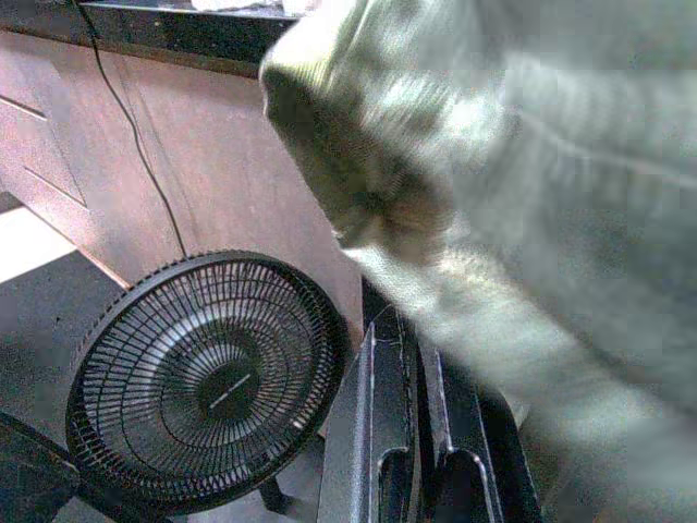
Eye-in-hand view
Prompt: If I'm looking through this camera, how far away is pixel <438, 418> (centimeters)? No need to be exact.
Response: 7cm.

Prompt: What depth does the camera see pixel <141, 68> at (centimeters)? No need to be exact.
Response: 65cm.

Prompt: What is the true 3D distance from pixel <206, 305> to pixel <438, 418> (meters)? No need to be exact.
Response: 0.50m.

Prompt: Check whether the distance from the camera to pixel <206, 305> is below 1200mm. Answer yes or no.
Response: Yes.

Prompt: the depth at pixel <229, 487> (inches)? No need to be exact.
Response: 22in.

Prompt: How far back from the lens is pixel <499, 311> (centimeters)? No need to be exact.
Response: 8cm.

